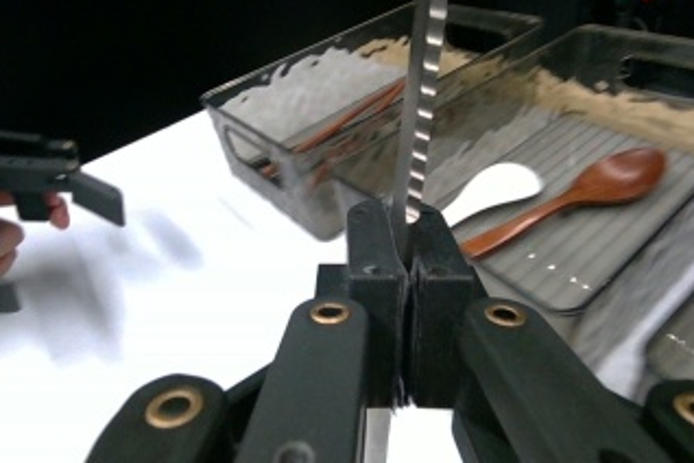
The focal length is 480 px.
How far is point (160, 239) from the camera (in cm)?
38.2
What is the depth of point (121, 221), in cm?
30.0
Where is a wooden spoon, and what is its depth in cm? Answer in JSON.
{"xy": [579, 195], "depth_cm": 31.1}
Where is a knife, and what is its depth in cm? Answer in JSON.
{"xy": [426, 79], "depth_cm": 7.7}
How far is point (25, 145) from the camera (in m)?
0.300
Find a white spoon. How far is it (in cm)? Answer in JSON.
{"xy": [489, 191], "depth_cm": 32.9}
